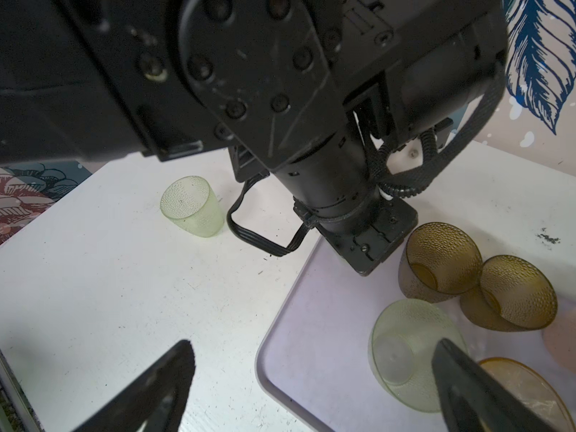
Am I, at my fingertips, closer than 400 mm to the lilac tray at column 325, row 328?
Yes
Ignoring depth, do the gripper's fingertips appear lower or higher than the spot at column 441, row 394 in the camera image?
Higher
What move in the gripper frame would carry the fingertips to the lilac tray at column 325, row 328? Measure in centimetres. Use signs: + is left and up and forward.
-1.8, -18.8, 16.1
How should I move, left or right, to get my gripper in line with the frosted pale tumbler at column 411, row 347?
right
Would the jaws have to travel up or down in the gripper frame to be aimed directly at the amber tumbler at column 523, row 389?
down
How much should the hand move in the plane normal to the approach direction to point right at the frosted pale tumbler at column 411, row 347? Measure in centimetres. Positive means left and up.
-8.5, -10.3
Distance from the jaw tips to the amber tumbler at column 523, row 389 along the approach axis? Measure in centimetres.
6.2
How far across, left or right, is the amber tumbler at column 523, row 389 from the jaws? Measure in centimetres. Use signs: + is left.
-18.8
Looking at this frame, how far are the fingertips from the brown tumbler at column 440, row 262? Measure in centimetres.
27.8
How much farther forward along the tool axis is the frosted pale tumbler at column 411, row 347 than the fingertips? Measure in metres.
0.074
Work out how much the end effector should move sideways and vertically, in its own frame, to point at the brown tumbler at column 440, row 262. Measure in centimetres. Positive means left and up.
-16.8, -11.0
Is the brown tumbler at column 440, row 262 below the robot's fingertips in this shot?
No
